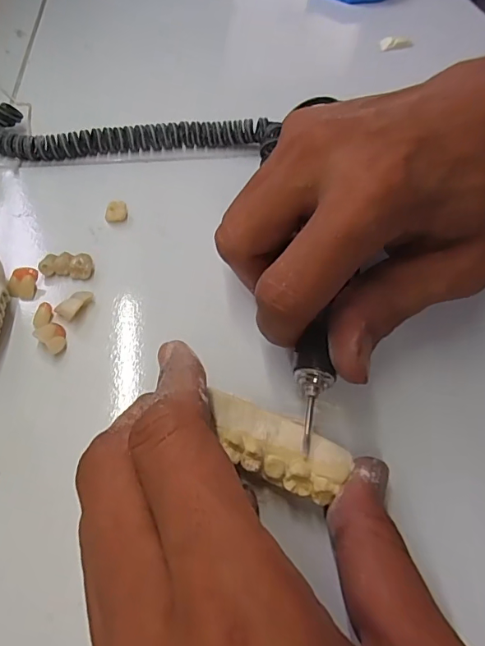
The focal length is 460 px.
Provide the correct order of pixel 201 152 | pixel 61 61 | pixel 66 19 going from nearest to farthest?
pixel 201 152 → pixel 66 19 → pixel 61 61

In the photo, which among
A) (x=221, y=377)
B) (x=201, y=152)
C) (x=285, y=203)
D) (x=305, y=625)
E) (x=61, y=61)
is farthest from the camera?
(x=61, y=61)

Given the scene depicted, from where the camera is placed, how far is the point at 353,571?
15.6cm

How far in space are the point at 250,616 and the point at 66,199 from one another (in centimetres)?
21.9

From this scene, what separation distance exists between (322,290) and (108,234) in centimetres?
12.9

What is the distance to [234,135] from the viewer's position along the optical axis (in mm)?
270

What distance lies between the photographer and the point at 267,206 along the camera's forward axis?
0.183m

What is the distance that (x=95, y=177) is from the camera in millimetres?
260

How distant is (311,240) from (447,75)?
4.97 inches

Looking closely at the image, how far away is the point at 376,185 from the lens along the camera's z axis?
15.8 cm

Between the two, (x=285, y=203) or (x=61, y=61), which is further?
(x=61, y=61)

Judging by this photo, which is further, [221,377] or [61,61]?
[61,61]

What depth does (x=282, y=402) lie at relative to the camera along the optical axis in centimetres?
20.6

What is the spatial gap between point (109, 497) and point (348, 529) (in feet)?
0.252

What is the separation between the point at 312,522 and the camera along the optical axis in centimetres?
18.6

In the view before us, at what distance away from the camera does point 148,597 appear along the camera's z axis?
0.116m

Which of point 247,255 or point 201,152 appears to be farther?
point 201,152

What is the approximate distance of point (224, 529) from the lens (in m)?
0.115

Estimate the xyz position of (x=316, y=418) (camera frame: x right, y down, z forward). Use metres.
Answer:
(0.028, 0.036, 0.205)

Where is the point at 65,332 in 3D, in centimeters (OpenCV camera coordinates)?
(-8.2, 0.4, 20.8)

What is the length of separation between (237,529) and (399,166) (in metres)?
0.123

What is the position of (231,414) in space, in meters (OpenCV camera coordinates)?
(-0.005, 0.032, 0.180)

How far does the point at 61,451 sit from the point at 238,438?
0.071 meters
